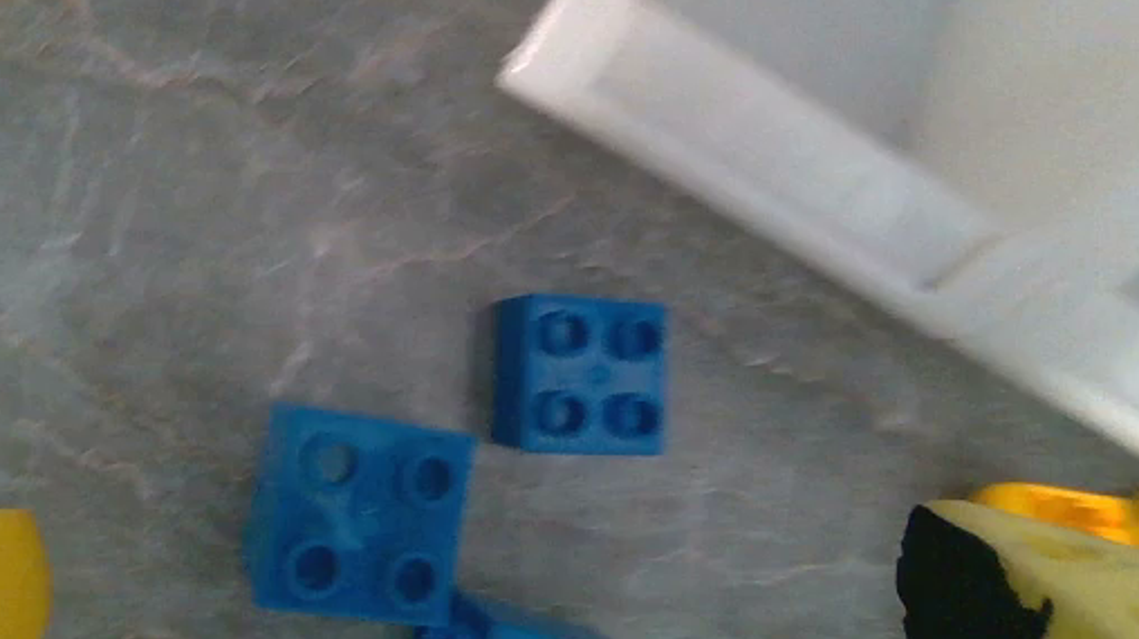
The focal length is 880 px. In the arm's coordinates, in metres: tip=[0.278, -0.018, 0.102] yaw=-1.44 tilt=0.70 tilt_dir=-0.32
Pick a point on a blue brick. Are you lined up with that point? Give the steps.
Blue brick: at (355, 525)
Going straight down, the gripper lands at: (358, 491)
Error right in the picture: about -0.001 m
Error up in the picture: about -0.005 m
Picture right, in the arm's axes = (cos(yaw), sin(yaw)) = (cos(-1.44), sin(-1.44)) = (0.130, -0.991)
Picture up, in the arm's axes = (-sin(yaw), cos(yaw)) = (0.991, 0.130)
Move = error right * picture right + error up * picture up = -0.001 * (0.130, -0.991) + (-0.005) * (0.991, 0.130) = (-0.005, 0.000) m
New position = tip + move = (0.278, -0.018) + (-0.005, 0.000) = (0.273, -0.018) m
Length of the move = sqrt((-0.005)^2 + 0.000^2) = 0.005 m
Lined up (within 0.02 m)? 0.005 < 0.02, so yes
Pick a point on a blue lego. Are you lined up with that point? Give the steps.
Blue lego: at (579, 357)
Going straight down, the gripper lands at: (358, 491)
Error right in the picture: about 0.049 m
Error up in the picture: about 0.022 m
Picture right, in the arm's axes = (cos(yaw), sin(yaw)) = (cos(-1.44), sin(-1.44)) = (0.130, -0.991)
Picture up, in the arm's axes = (-sin(yaw), cos(yaw)) = (0.991, 0.130)
Move = error right * picture right + error up * picture up = 0.049 * (0.130, -0.991) + 0.022 * (0.991, 0.130) = (0.028, -0.046) m
New position = tip + move = (0.278, -0.018) + (0.028, -0.046) = (0.306, -0.064) m
Length of the move = sqrt(0.028^2 + (-0.046)^2) = 0.054 m
Lined up (within 0.02 m)? 0.054 >= 0.02, so no
